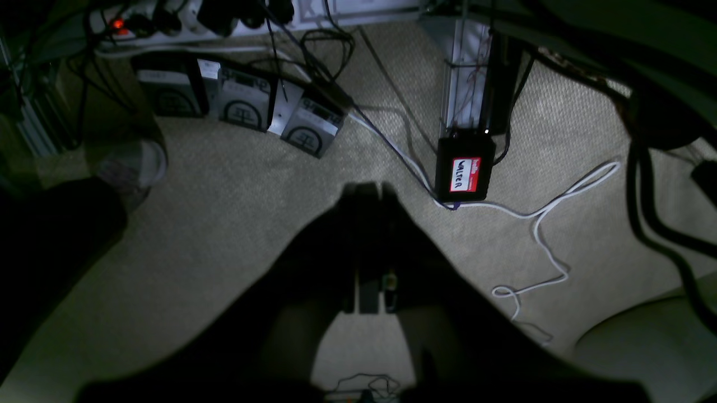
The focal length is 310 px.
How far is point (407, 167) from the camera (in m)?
0.63
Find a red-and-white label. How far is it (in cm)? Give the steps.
Pixel: (465, 173)
Edge pixels: (463, 192), (467, 157)
Size in the image = sqrt((467 - 463)^2 + (192 - 157)^2) = 35 px
Actual size ≈ 6.8 cm
Distance = focal length * actual size / size in the image = 310 * 6.8 / 35 = 60.2 cm
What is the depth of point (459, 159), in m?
0.54
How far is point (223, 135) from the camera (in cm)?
59.7
